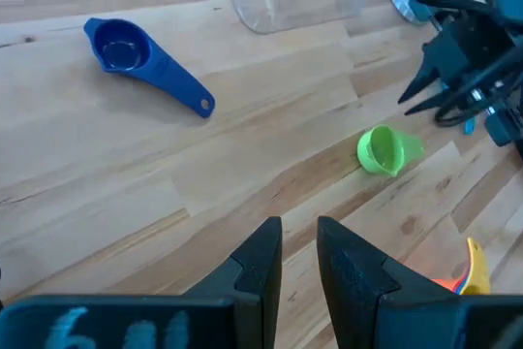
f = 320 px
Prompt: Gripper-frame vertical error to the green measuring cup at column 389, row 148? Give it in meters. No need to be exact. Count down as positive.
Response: 0.06

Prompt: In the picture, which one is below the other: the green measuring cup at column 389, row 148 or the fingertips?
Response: the fingertips

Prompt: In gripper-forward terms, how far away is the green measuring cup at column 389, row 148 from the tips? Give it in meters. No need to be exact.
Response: 0.33

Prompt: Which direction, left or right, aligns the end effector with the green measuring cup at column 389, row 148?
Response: right

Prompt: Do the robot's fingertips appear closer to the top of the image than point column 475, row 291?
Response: yes

